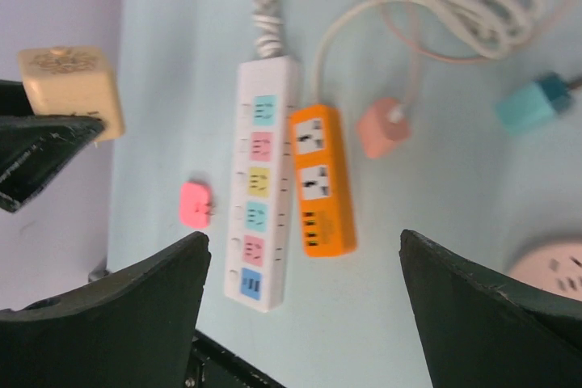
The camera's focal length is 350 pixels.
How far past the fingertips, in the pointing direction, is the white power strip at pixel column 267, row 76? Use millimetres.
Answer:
277 millimetres.
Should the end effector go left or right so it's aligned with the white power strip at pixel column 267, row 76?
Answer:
Left.
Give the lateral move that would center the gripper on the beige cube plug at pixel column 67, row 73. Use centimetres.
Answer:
Left: 16.7 centimetres.
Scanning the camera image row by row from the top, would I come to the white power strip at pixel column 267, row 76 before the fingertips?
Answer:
Yes.
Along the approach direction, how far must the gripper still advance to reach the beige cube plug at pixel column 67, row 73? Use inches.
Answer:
5.4 inches.
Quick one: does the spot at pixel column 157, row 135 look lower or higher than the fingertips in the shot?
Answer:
Higher.
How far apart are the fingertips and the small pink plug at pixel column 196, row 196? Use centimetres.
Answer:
39.7 centimetres.
